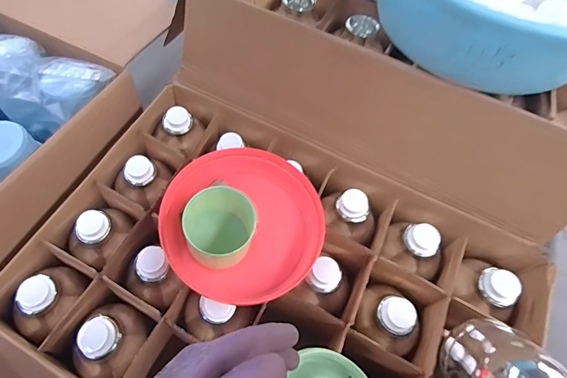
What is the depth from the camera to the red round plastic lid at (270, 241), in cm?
56.8
